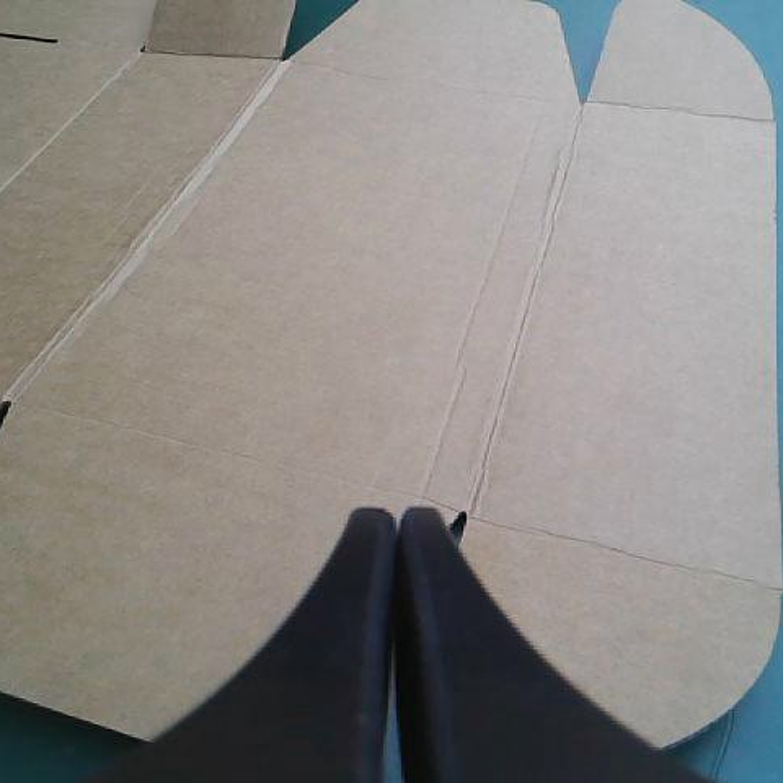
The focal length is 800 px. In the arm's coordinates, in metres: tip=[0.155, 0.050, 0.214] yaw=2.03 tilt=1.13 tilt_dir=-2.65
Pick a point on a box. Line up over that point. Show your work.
Box: at (309, 294)
Going straight down, the gripper lands: below the image
Gap right in the image ≈ -0.044 m
Gap up in the image ≈ 0.201 m
Image right, in the arm's axes = (cos(yaw), sin(yaw)) = (cos(2.03), sin(2.03)) = (-0.443, 0.896)
Image up, in the arm's axes = (-sin(yaw), cos(yaw)) = (-0.896, -0.443)
Move = gap right × image right + gap up × image up = -0.044 × (-0.443, 0.896) + 0.201 × (-0.896, -0.443) = (-0.161, -0.128) m
New position = tip + move = (0.155, 0.050) + (-0.161, -0.128) = (-0.006, -0.078) m
Length of the move = √((-0.161)² + (-0.128)²) = 0.206 m
Already lined up (within 0.02 m)? 0.206 ≥ 0.02, so no
